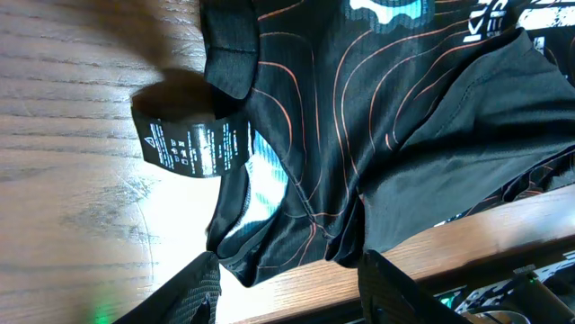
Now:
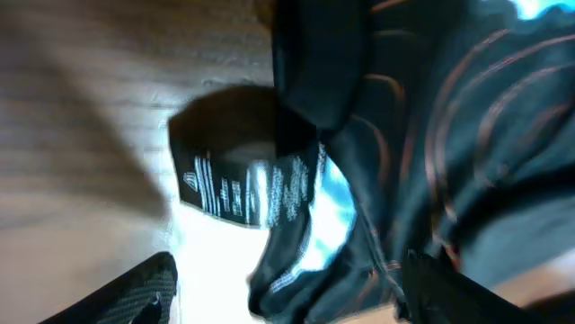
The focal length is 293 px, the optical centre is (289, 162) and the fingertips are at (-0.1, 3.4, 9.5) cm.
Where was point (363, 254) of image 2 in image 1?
[297, 206]
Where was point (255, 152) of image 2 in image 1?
[200, 122]
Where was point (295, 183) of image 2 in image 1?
[226, 141]
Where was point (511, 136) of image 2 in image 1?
[390, 106]
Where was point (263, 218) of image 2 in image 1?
[205, 168]
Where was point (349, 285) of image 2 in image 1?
[289, 233]
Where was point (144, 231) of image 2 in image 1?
[118, 184]
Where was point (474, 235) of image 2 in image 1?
[375, 185]
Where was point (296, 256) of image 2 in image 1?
[243, 208]
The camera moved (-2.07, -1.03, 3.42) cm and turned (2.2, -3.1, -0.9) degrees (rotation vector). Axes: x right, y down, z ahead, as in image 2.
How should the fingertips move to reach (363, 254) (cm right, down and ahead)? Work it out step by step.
In image 1: (297, 206)
Lens distortion: small
With the camera's turn undone = (297, 206) rotated by (-2.2, 3.1, 0.9) degrees = (312, 218)
Parallax in x = 312 − 363 = -51 px
Pixels from centre = 312 − 289 = 23 px
Depth = (focal length × move right − pixels from centre × move ahead) ÷ parallax = (293 × (-2.07) − 23 × 3.42) ÷ (-51) = (-606.51 − 78.66) ÷ (-51) = -685.17 ÷ (-51) = 13.4 cm
Right of the camera = (x − centre x) × depth ÷ focal length = (363 − 289) × 13.4 ÷ 293 = 3.4 cm
Down from the camera = (y − centre y) × depth ÷ focal length = (254 − 162) × 13.4 ÷ 293 = 4.2 cm
From the fingertips = (right, down, depth) − fingertips = (3.4, 4.2, 13.4) − (-0.1, 3.4, 9.5) = (3.5, 0.8, 3.9) cm
Would the fingertips close on that exact spot? no
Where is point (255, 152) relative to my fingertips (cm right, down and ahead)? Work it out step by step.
In image 1: (200, 122)
Lens distortion: small
With the camera's turn undone = (200, 122) rotated by (-2.2, 3.1, 0.9) degrees = (218, 133)
Parallax in x = 218 − 255 = -37 px
Pixels from centre = 218 − 289 = -71 px
Depth = (focal length × move right − pixels from centre × move ahead) ÷ parallax = (293 × (-2.07) − (-71) × 3.42) ÷ (-37) = (-606.51 − (-242.82)) ÷ (-37) = -363.69 ÷ (-37) = 9.8 cm
Right of the camera = (x − centre x) × depth ÷ focal length = (255 − 289) × 9.8 ÷ 293 = -1.1 cm
Down from the camera = (y − centre y) × depth ÷ focal length = (152 − 162) × 9.8 ÷ 293 = -0.3 cm
From the fingertips = (right, down, depth) − fingertips = (-1.1, -0.3, 9.8) − (-0.1, 3.4, 9.5) = (-1.0, -3.7, 0.3) cm
Would the fingertips close on that exact spot? no
